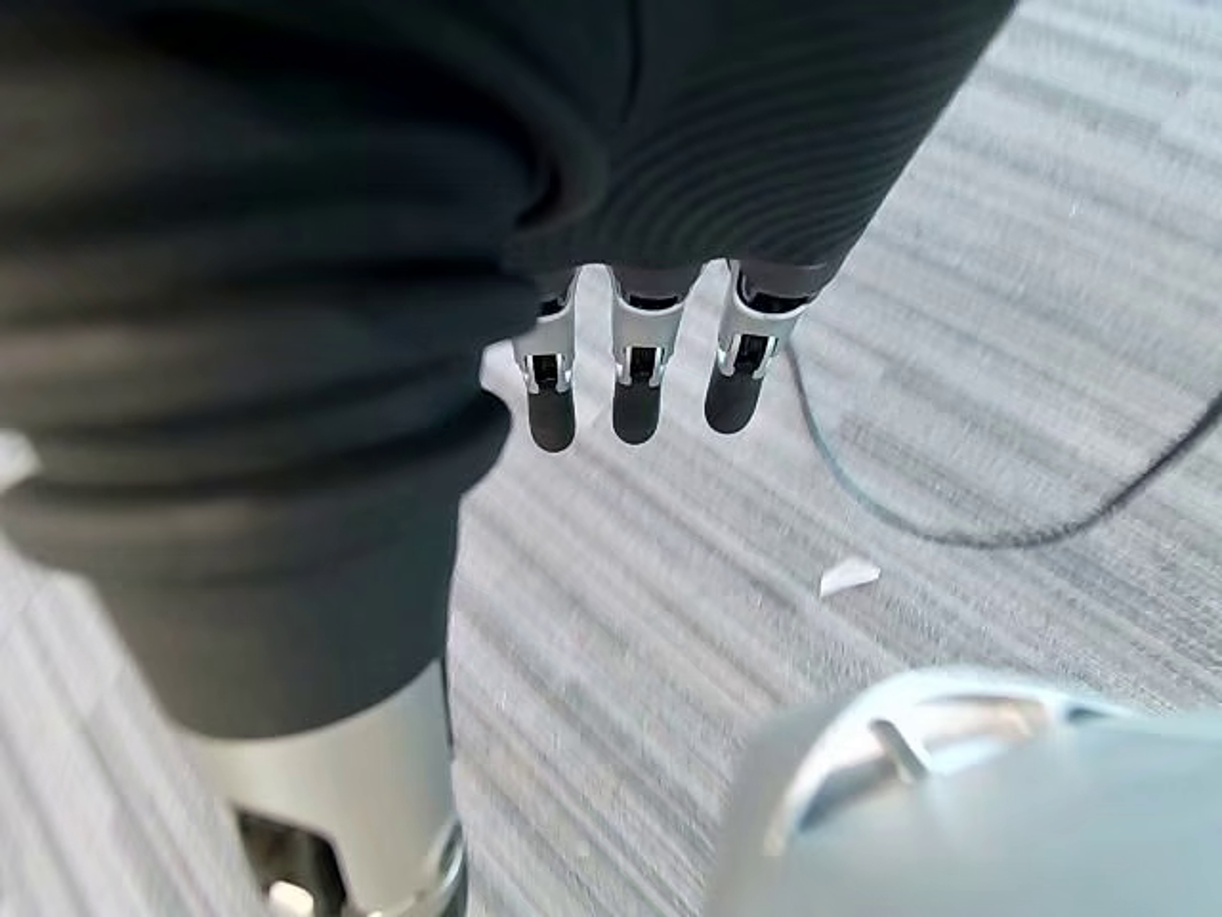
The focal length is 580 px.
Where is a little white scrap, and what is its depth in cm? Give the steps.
Pixel: (850, 575)
Endpoints: (820, 583), (874, 565)
Size in pixels = sqrt((874 - 820)**2 + (583 - 565)**2) = 57 px
Real size ~ 4.9 cm
Depth = focal length * real size / size in pixels = 580 * 4.9 / 57 = 49.9 cm
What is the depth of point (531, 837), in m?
0.547
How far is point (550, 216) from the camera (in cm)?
6.7
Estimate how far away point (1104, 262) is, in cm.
51.1
